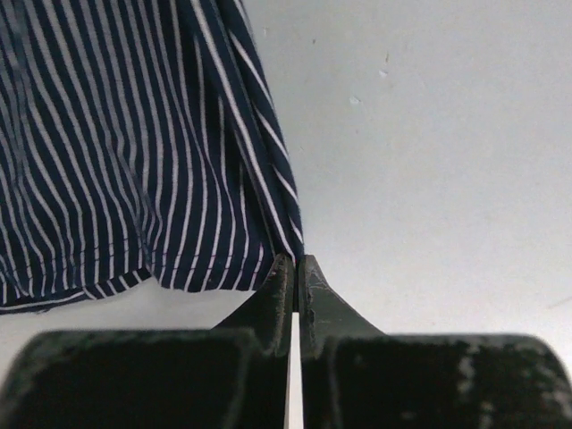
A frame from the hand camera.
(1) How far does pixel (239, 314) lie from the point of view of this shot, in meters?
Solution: Measured from the camera, pixel (239, 314) is 0.089 meters away.
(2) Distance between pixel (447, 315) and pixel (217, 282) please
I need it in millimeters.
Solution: The Euclidean distance from pixel (447, 315) to pixel (217, 282) measures 111 millimeters.
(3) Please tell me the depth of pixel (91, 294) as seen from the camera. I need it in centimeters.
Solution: Pixel (91, 294) sits 20.8 centimeters from the camera.
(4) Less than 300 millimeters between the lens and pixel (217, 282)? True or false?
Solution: true
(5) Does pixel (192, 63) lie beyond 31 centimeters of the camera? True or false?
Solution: false
